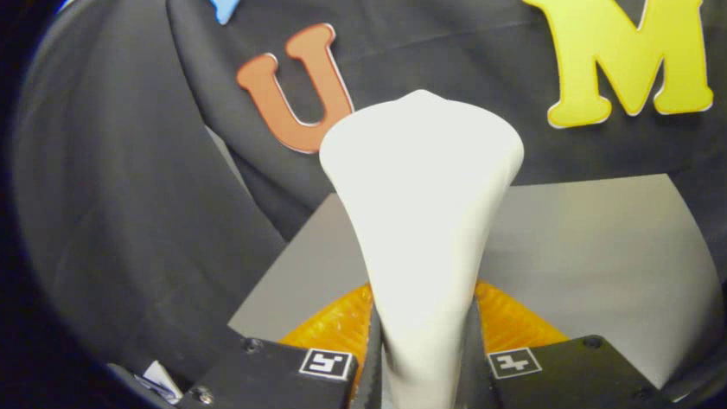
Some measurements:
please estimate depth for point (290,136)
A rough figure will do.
0.63 meters

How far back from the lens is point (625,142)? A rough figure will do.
0.32 meters

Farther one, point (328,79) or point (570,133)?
Point (328,79)

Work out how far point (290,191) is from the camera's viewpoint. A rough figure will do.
0.75 meters

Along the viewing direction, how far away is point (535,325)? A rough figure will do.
0.09 meters

